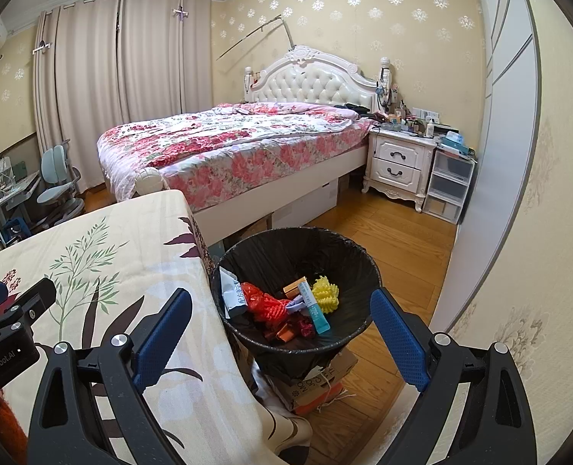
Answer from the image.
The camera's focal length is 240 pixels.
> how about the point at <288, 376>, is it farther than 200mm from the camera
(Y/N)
Y
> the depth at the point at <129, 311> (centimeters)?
21.3cm.
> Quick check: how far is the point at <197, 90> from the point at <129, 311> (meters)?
3.396m or so.
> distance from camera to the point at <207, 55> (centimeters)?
Around 250.2cm.
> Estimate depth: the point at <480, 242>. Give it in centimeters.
Somewhere near 52.0cm.
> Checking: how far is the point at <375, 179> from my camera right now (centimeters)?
Looks like 177.1cm.
